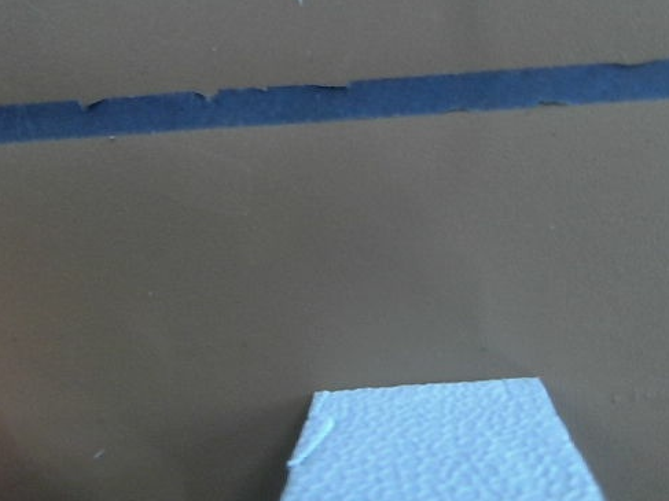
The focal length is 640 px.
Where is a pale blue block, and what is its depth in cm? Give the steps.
Location: (480, 457)
Opposite edges: (293, 456), (580, 456)
Size in the image = 580 - 293 = 287 px
True size ≈ 6.0 cm
Depth = focal length × true size / size in the image = 640 × 6.0 / 287 = 13.4 cm
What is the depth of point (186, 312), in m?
0.175
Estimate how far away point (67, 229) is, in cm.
17.4
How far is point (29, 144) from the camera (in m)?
0.171
